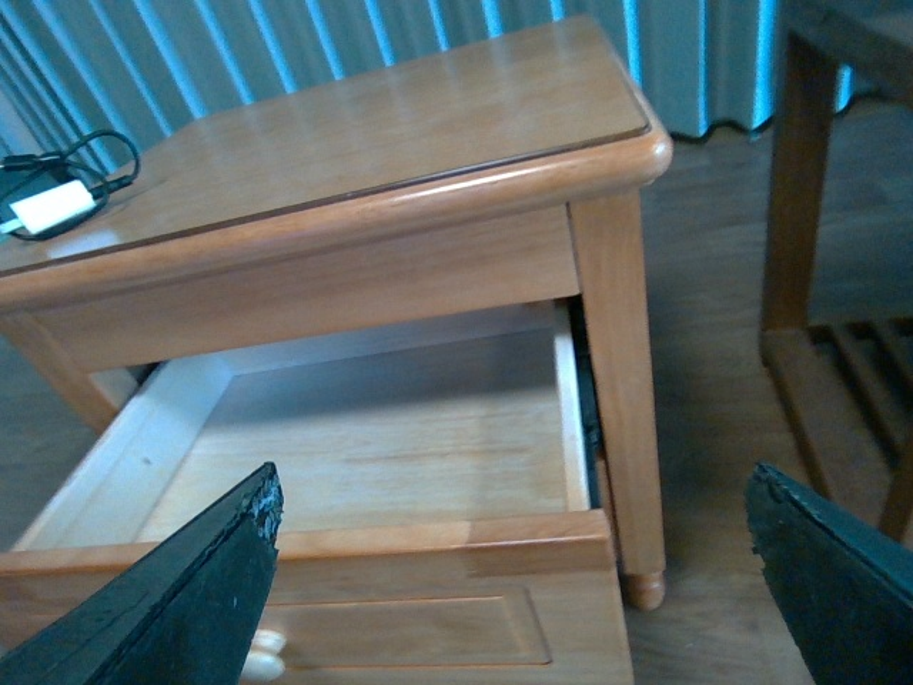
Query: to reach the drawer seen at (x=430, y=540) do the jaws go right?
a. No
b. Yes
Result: a
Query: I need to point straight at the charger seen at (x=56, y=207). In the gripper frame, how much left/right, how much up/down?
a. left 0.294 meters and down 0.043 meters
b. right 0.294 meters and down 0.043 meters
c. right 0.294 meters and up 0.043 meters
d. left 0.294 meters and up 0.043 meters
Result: a
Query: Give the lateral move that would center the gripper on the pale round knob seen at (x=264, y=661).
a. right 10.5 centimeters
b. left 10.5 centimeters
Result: b
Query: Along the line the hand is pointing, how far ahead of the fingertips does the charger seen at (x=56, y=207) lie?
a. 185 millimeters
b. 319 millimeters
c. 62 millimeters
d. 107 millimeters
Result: b
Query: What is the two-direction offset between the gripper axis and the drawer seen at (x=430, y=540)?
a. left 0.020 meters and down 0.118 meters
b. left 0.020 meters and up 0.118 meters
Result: a
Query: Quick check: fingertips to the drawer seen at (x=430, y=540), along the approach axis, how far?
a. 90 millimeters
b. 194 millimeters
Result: a
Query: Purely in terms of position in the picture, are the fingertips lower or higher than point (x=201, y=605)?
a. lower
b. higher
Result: b
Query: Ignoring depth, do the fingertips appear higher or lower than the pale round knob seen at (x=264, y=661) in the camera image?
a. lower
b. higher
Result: b
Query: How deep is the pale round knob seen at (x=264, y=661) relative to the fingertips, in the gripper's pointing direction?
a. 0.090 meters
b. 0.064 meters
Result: a
